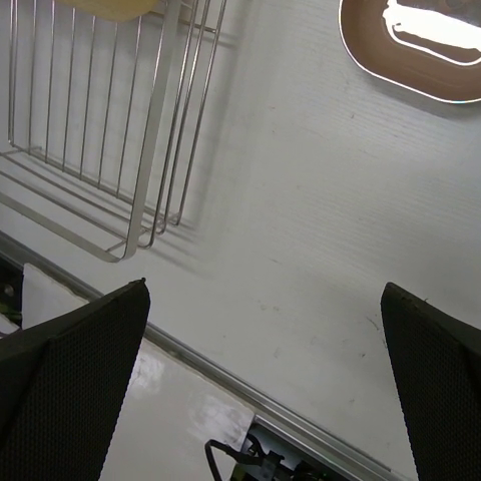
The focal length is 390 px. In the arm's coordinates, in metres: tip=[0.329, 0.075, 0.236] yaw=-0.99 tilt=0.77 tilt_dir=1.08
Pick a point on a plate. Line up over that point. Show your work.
Plate: pixel (451, 50)
Spot straight below the gripper: (380, 214)
Error right in the image ≈ 0.046 m
Error up in the image ≈ 0.129 m
Image right, in the arm's axes = (cos(yaw), sin(yaw)) = (cos(-0.99), sin(-0.99)) = (0.549, -0.836)
Image up, in the arm's axes = (-sin(yaw), cos(yaw)) = (0.836, 0.549)
Move = error right × image right + error up × image up = 0.046 × (0.549, -0.836) + 0.129 × (0.836, 0.549) = (0.133, 0.032) m
Goal = tip + move = (0.329, 0.075) + (0.133, 0.032) = (0.462, 0.107) m
Distance to move = √(0.133² + 0.032²) = 0.137 m
Lined up before moving (within 0.02 m)? 0.137 ≥ 0.02, so no
